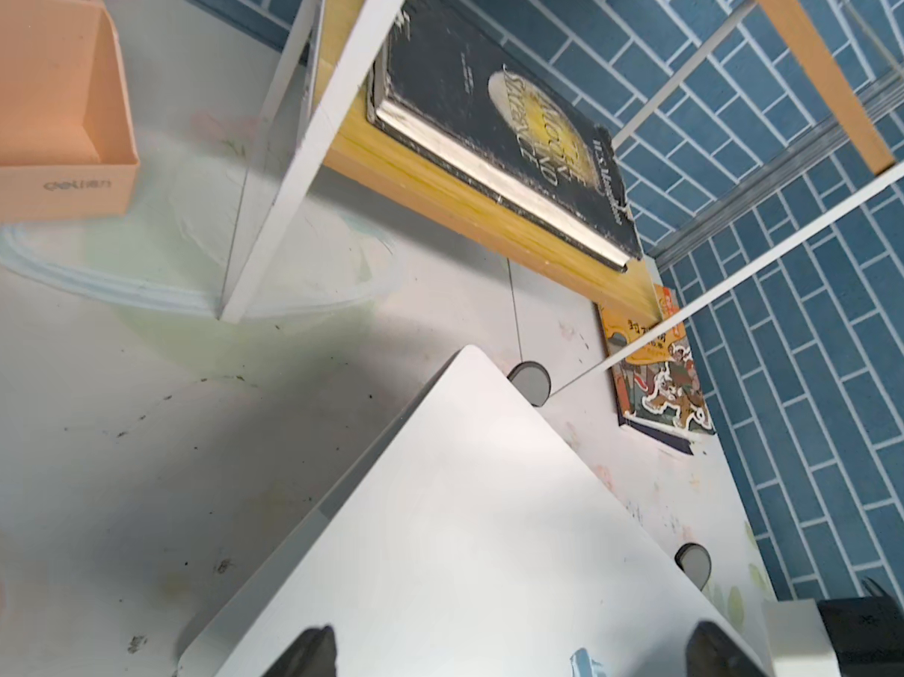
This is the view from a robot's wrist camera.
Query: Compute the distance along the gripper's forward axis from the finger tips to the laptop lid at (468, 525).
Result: 11.7 cm
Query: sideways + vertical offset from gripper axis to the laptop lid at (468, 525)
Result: 2.1 cm left, then 9.7 cm down
